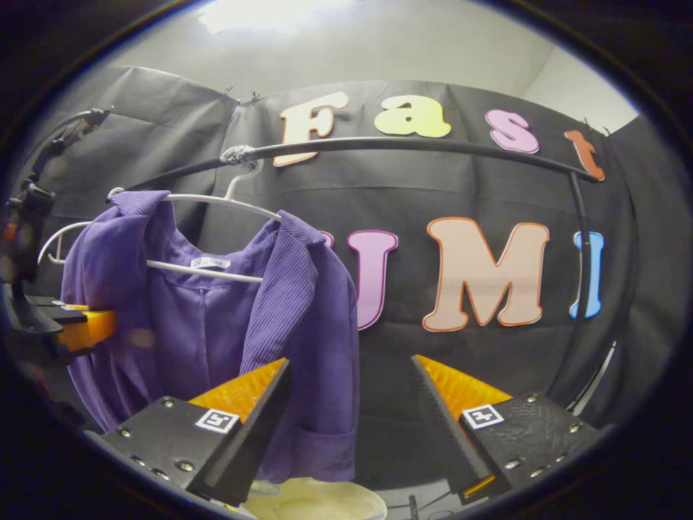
### Which is nearest the camera out of the rail located at (405, 144) and the spot at pixel (448, 318)?
The rail located at (405, 144).

### Which is nearest the camera out of the spot at pixel (424, 129) and the spot at pixel (547, 254)?
The spot at pixel (547, 254).

### Which is nearest the camera out of the spot at pixel (472, 148) and the spot at pixel (520, 185)?
The spot at pixel (472, 148).

### What's the camera depth reading for the spot at pixel (473, 341), in millimetres? No need to be exact.
497 millimeters.

